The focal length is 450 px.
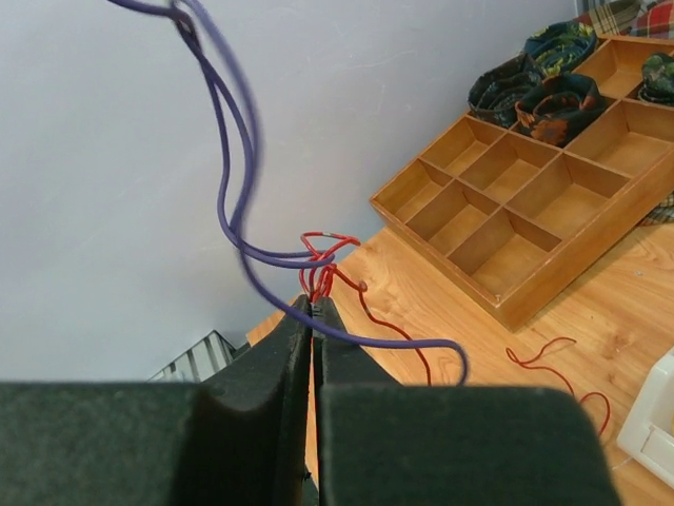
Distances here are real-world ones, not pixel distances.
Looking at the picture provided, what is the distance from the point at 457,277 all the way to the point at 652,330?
168mm

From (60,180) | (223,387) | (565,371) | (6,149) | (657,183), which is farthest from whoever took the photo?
(60,180)

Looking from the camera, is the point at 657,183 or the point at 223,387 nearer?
the point at 223,387

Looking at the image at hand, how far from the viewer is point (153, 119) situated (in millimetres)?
493

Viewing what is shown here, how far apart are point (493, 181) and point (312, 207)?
0.237m

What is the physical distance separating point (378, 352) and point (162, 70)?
37.9 cm

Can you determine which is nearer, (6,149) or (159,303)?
(6,149)

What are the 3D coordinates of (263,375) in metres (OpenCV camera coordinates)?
(-0.013, 0.022, 0.082)

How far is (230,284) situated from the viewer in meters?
0.622

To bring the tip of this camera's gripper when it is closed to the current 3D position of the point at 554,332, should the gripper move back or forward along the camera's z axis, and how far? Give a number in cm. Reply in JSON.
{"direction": "forward", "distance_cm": 26.8}

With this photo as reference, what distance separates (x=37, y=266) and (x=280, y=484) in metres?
0.557

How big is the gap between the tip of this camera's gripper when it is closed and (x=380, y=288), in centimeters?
41.3

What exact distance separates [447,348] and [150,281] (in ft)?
1.221

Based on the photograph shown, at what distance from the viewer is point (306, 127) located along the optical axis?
57.0 cm

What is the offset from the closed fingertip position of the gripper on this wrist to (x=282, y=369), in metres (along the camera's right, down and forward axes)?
(-0.003, 0.004, -0.063)

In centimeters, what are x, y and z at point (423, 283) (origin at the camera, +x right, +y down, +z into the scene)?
(10.1, 3.5, 52.9)

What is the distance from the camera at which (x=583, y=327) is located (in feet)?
1.335

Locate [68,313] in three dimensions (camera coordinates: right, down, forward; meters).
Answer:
(-0.327, 0.074, 0.548)

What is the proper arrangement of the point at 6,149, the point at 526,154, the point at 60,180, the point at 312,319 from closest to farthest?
the point at 312,319 < the point at 6,149 < the point at 60,180 < the point at 526,154

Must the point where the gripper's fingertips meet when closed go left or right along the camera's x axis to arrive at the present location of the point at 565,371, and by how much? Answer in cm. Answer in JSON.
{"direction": "right", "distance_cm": 20.3}

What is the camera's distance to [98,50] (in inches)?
17.46

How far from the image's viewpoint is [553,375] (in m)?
0.391

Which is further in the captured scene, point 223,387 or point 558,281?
point 558,281

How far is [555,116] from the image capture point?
470 mm

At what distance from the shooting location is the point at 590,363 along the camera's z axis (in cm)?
38.4

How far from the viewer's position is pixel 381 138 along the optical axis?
0.621 meters

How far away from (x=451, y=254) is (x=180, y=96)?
33.9 cm
